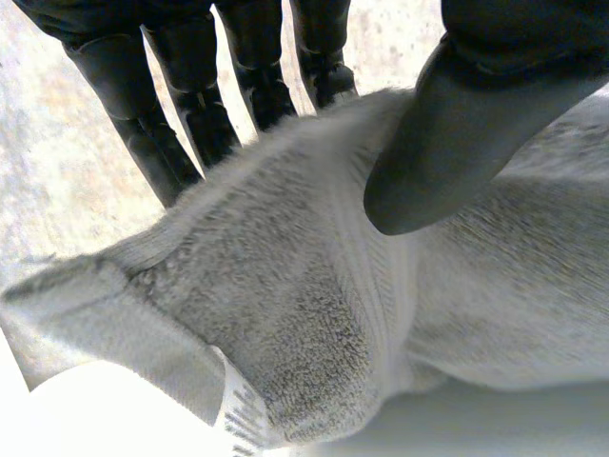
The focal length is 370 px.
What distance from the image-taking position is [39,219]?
56.4 centimetres

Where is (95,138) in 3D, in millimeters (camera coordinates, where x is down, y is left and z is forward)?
(-144, 324, 573)

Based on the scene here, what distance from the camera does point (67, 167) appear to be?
567mm

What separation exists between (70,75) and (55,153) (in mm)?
118

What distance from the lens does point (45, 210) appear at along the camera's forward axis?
0.57 metres

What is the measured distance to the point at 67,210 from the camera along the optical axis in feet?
1.89

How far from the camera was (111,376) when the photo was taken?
55.7 cm

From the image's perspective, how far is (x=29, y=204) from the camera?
557mm

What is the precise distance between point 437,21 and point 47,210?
2.341ft

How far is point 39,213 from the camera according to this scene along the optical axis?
563 mm

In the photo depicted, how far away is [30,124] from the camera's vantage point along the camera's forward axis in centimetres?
54.1

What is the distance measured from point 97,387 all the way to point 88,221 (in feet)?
0.82

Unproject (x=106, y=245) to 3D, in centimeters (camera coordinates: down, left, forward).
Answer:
(2.2, 32.3, 60.2)

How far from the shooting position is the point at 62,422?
47.6cm

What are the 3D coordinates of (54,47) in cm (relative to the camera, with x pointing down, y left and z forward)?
(-26.7, 36.2, 53.5)

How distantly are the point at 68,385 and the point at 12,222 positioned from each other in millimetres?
258
